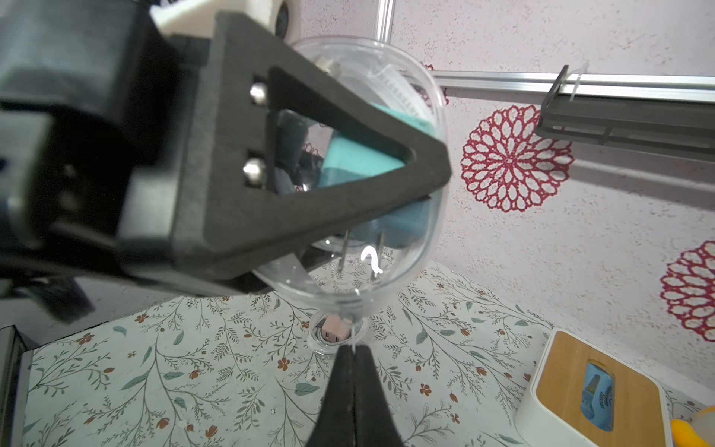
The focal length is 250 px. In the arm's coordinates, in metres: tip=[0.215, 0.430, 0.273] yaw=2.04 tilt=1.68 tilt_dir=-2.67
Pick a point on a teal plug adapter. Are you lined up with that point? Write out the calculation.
Teal plug adapter: pixel (359, 166)
Going straight down, the gripper lands at: (355, 361)
Offset right in the image ≈ -0.003 m
Offset up in the image ≈ 0.009 m
Image right, in the arm's axes = (cos(yaw), sin(yaw)) = (cos(2.04), sin(2.04)) = (-0.452, 0.892)
Image up, in the arm's axes = (-sin(yaw), cos(yaw)) = (-0.892, -0.452)
Move = offset right × image right + offset up × image up = -0.003 × (-0.452, 0.892) + 0.009 × (-0.892, -0.452) = (-0.007, -0.007) m
Goal = tip + move = (0.215, 0.430) + (-0.007, -0.007) = (0.208, 0.423) m
Length of the move = √((-0.007)² + (-0.007)²) = 0.010 m
Lined up (within 0.02 m)? 0.010 < 0.02, so yes
